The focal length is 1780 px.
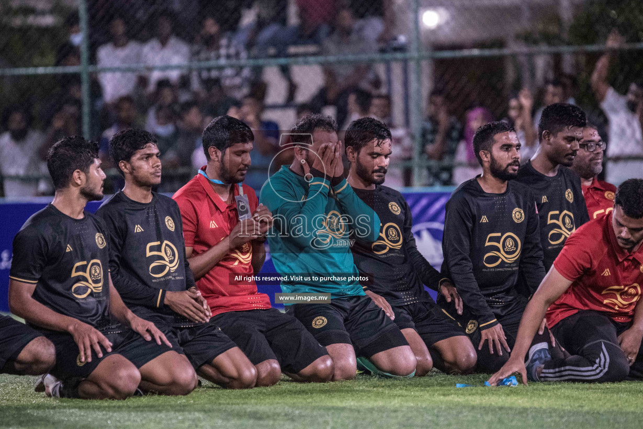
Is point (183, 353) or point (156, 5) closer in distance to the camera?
point (183, 353)

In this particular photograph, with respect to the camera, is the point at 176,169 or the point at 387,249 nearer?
the point at 387,249

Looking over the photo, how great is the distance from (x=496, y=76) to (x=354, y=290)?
13.9 meters

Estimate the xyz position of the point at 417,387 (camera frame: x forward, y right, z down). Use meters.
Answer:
(10.33, 0.56, 1.01)

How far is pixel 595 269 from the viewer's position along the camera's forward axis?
1025 cm

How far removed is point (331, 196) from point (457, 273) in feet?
3.33

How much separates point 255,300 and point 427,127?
23.8 feet

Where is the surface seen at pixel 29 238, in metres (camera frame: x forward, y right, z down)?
(9.61, -1.58, 0.13)

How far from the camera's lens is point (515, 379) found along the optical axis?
32.6 feet

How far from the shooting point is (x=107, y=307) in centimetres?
1023

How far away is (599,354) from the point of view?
10127mm

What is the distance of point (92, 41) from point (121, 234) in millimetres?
11034

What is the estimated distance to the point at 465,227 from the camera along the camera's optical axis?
37.4 feet

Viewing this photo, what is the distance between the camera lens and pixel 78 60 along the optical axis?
21.0 metres

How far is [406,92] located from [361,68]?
1607mm

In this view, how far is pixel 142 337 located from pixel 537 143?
8.67 m

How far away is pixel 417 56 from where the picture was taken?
16873mm

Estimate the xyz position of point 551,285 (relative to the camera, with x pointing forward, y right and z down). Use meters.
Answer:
(9.93, 1.28, 0.40)

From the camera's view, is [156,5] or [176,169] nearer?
[176,169]

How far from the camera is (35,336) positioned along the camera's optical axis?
971cm

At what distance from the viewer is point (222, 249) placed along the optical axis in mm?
10806

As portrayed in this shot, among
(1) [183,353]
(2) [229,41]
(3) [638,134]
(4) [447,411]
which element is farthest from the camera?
(2) [229,41]

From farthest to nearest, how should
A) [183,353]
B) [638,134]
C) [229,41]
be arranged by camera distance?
[229,41], [638,134], [183,353]
